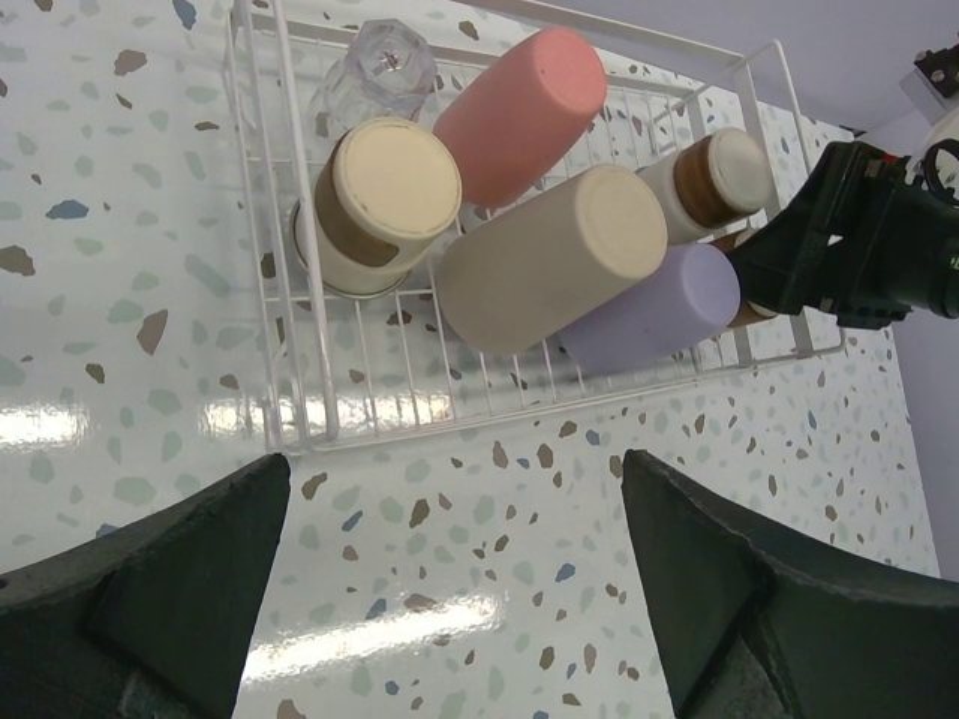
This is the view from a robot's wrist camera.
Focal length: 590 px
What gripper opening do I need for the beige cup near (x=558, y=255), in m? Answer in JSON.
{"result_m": 0.067}
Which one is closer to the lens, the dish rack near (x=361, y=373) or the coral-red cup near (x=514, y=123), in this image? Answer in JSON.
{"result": "coral-red cup"}
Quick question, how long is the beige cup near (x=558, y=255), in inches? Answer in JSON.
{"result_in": 5.6}
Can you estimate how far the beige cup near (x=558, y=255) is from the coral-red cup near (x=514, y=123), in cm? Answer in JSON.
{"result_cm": 9.5}
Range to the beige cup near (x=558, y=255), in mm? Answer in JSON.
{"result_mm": 288}
